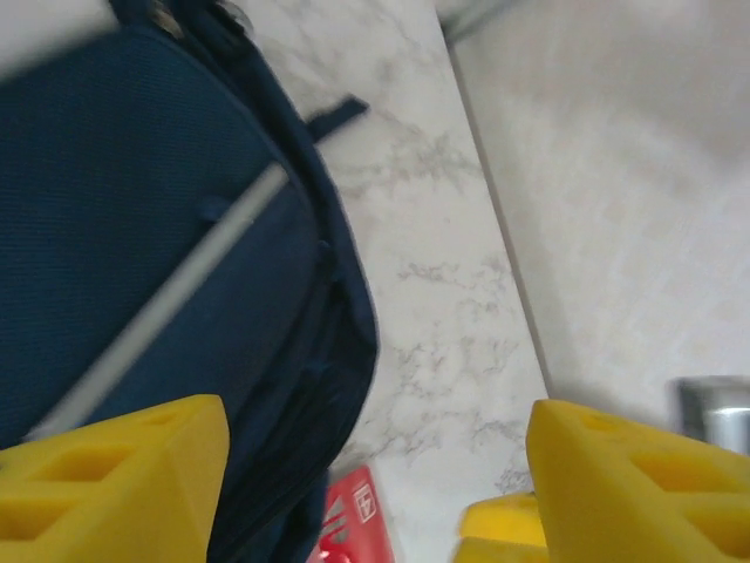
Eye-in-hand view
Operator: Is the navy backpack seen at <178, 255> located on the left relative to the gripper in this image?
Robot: Yes
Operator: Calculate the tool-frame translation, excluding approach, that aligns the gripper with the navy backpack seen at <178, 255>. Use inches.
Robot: left: 3.8 / down: 1.0
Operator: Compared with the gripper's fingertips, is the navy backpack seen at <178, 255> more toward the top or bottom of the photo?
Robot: Top
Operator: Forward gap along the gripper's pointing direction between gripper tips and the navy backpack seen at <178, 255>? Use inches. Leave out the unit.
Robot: 5.1
